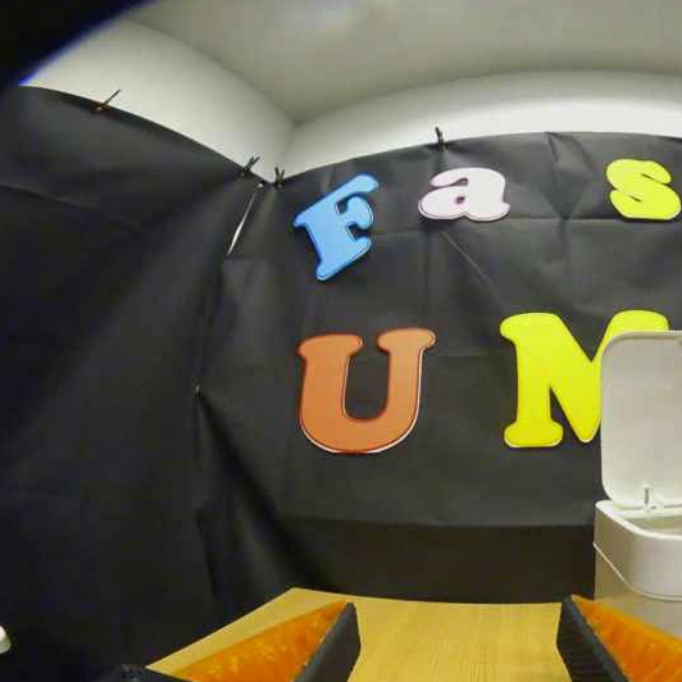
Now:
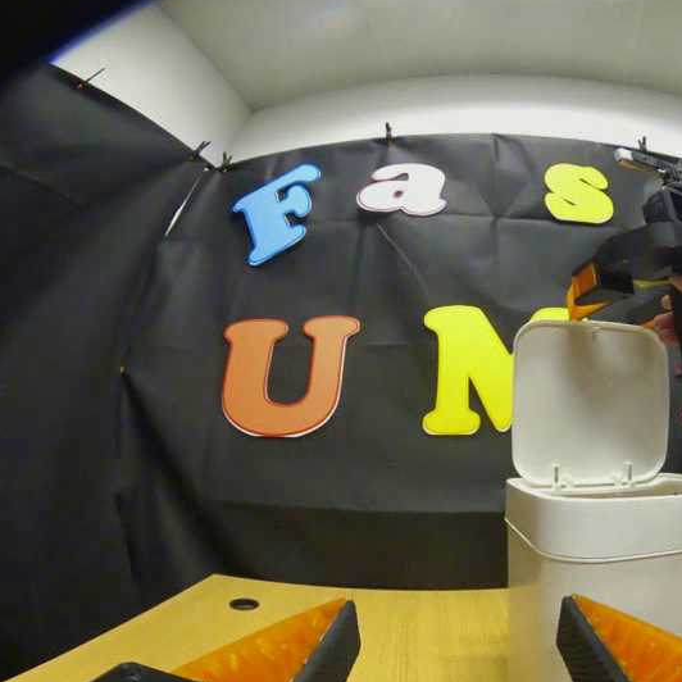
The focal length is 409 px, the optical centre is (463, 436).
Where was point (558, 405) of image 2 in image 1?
[648, 422]
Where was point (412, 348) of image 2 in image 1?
[489, 358]
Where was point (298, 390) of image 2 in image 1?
[376, 405]
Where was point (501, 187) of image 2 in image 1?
[564, 187]
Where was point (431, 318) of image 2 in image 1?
[507, 327]
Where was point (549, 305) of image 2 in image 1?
[627, 308]
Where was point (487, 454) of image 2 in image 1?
[573, 468]
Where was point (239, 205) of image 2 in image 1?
[299, 220]
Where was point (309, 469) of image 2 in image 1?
[390, 484]
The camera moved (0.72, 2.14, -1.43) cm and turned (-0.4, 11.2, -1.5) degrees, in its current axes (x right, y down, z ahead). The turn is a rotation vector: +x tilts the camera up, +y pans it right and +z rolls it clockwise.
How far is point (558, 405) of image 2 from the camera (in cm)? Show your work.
Same point in image 1: (648, 422)
Lens distortion: too large to triangulate
Estimated depth: about 42.4 cm
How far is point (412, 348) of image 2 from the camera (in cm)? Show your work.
Same point in image 1: (489, 358)
Lens distortion: too large to triangulate
Estimated depth: about 79.6 cm
